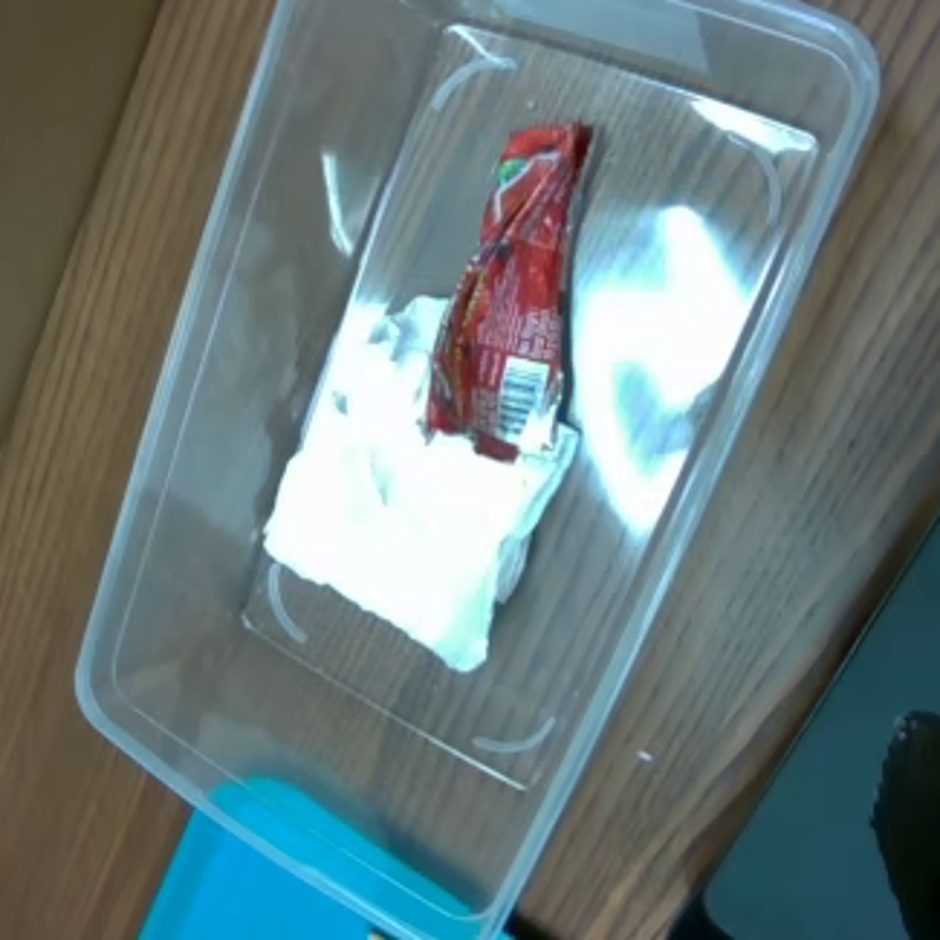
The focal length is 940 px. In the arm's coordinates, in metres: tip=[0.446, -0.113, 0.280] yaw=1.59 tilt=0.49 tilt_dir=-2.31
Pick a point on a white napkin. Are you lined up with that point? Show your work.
White napkin: pixel (406, 516)
Going straight down, the gripper lands at: (700, 443)
Offset right in the image ≈ -0.120 m
Offset up in the image ≈ -0.037 m
Image right, in the arm's axes = (cos(yaw), sin(yaw)) = (cos(1.59), sin(1.59)) = (-0.019, 1.000)
Image up, in the arm's axes = (-sin(yaw), cos(yaw)) = (-1.000, -0.019)
Move = offset right * image right + offset up * image up = -0.120 * (-0.019, 1.000) + (-0.037) * (-1.000, -0.019) = (0.039, -0.119) m
Goal = tip + move = (0.446, -0.113) + (0.039, -0.119) = (0.485, -0.232) m
Length of the move = sqrt(0.039^2 + (-0.119)^2) = 0.125 m
Lined up (within 0.02 m)? 0.125 >= 0.02, so no
